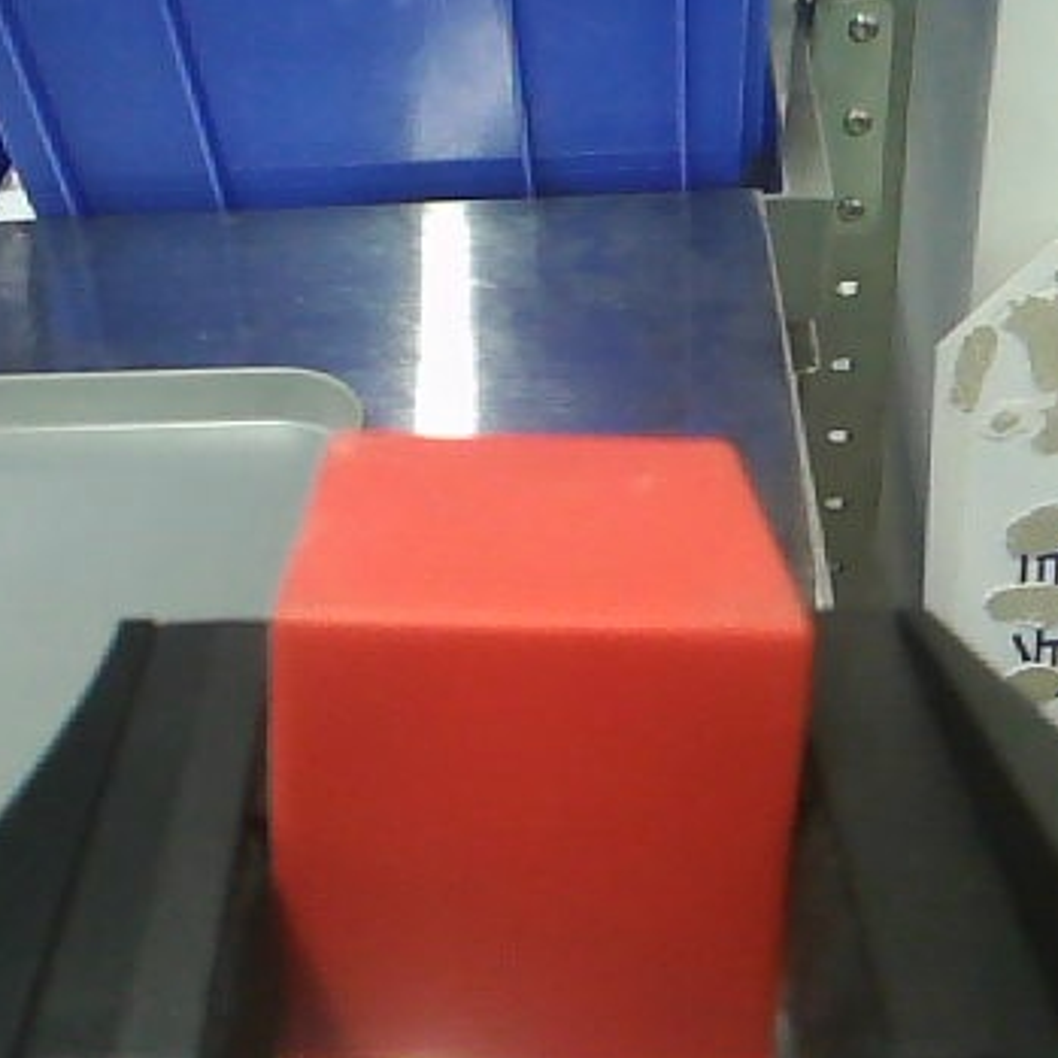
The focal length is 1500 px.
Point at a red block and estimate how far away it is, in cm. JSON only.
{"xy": [544, 635], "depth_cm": 8.5}
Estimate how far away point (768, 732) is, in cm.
8.8
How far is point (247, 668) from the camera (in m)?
0.099
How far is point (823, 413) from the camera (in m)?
0.801
